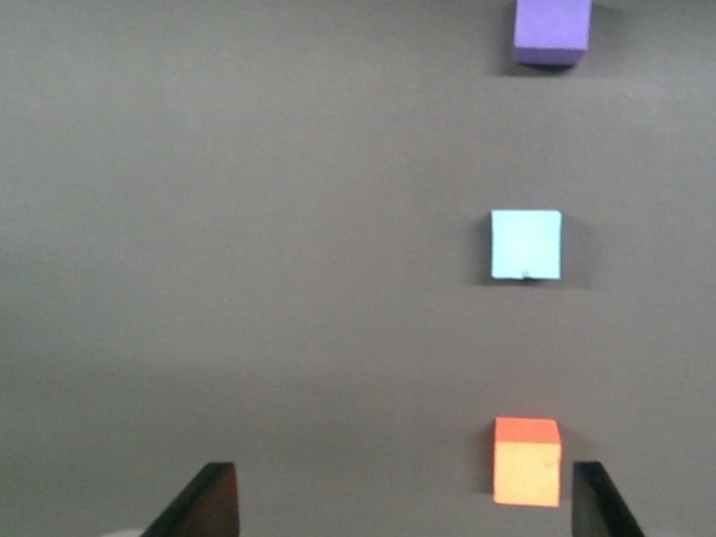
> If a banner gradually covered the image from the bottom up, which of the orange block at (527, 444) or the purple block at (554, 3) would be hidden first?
The orange block
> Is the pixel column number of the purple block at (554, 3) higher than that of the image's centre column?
Yes
